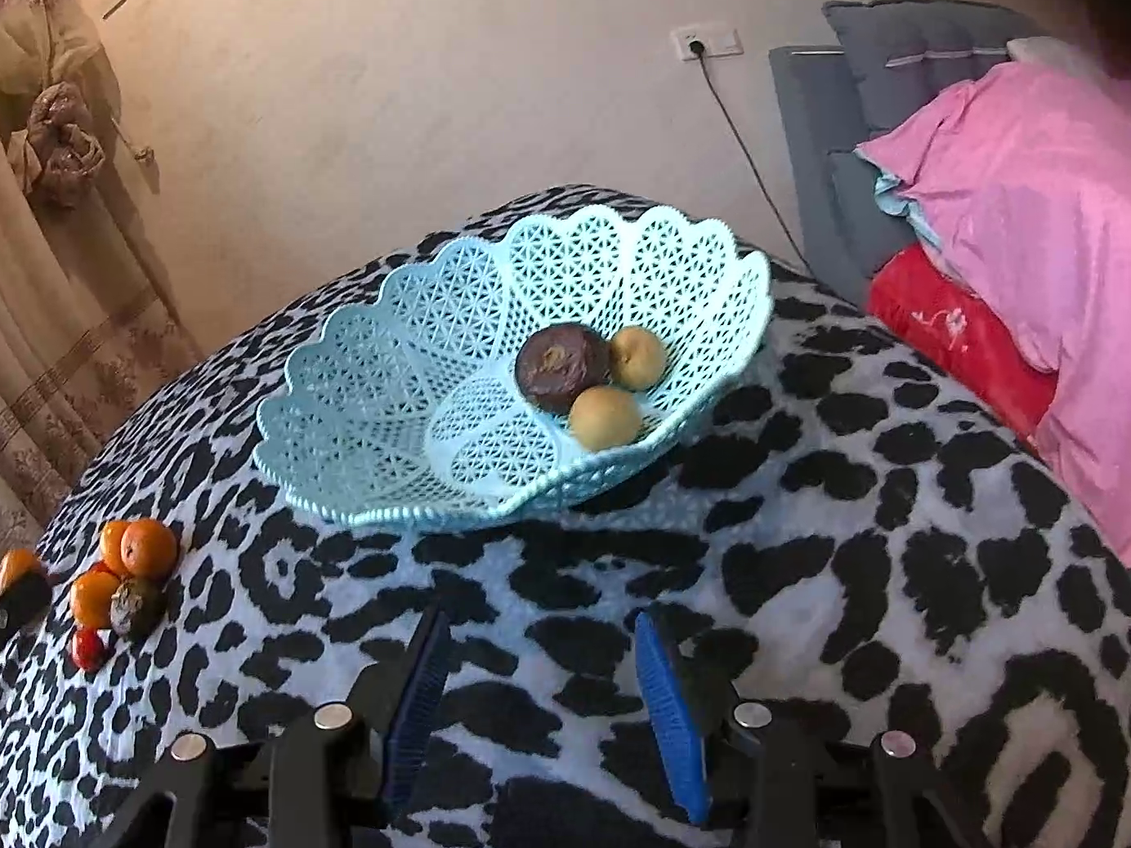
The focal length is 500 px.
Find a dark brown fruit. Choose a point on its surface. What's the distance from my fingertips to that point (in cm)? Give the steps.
Where the fingertips would meet: at (542, 634), depth ≈ 12.9 cm
Dark brown fruit: at (561, 367), depth ≈ 19.6 cm
Ahead = object depth - fingertip depth = 19.6 - 12.9 = 6.7 cm
Right of the fingertips ≈ 0.8 cm
Down from the fingertips ≈ -8.8 cm
Distance = √(ahead² + right² + down²) = √(6.7² + 0.8² + (-8.8)²) = 11.1 cm
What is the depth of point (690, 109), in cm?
91.3
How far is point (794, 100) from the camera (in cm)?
83.4
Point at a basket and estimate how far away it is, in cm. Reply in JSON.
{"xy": [379, 345], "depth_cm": 25.7}
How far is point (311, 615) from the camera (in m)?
0.185
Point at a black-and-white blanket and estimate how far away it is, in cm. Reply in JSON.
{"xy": [789, 533], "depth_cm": 14.4}
